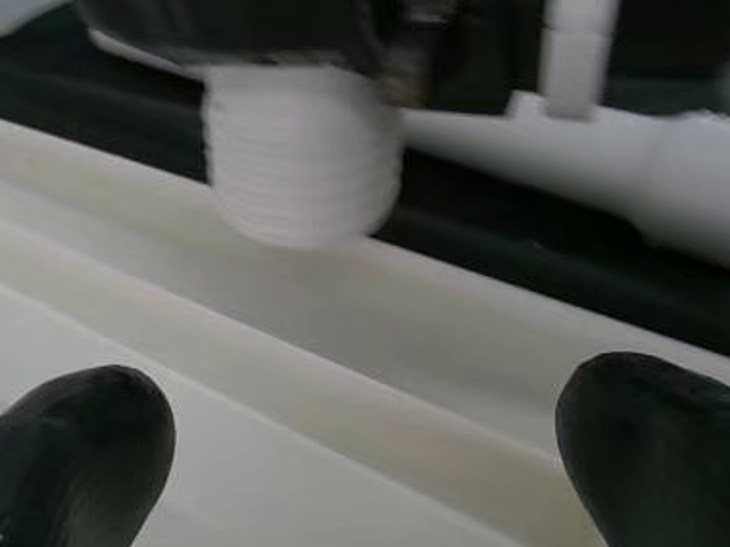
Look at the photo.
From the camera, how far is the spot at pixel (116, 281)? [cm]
24.9 centimetres
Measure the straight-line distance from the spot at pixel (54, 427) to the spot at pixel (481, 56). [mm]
95 millimetres
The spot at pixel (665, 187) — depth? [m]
0.289 metres
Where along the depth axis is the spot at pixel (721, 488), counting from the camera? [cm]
7.1 centimetres
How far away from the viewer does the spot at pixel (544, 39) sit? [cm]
13.2 centimetres
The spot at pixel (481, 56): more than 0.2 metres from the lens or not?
no
